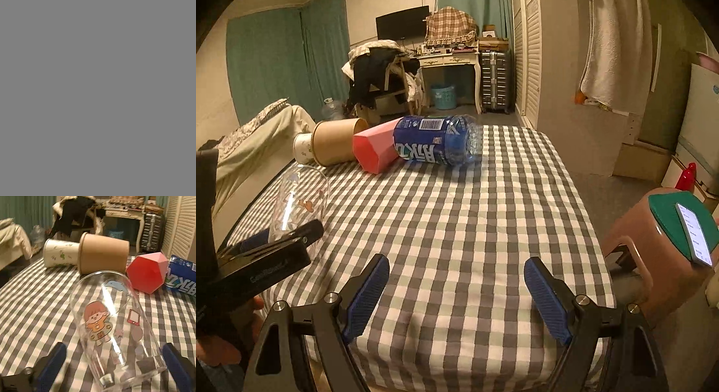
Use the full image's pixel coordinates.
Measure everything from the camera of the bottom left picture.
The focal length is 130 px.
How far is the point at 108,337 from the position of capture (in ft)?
0.301

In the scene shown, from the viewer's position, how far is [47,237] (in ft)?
7.997

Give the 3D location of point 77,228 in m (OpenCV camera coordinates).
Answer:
(-0.287, -0.855, 1.557)

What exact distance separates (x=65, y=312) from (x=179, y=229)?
1.696 metres

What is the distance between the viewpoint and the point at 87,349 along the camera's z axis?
0.097 m

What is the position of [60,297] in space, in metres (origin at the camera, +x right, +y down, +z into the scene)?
(-0.062, 0.005, 0.212)

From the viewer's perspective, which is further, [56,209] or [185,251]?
[56,209]

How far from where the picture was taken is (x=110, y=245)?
227 mm

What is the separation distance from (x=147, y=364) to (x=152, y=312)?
0.116 meters

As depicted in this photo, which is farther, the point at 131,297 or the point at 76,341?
the point at 76,341

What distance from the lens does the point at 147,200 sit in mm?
1817

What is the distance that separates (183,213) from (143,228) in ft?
2.594

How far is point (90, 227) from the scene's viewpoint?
5.352 feet

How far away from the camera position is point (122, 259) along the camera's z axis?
0.230 m

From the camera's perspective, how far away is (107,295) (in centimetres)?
11.5

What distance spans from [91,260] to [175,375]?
0.703 ft

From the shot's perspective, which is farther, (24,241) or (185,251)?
(24,241)

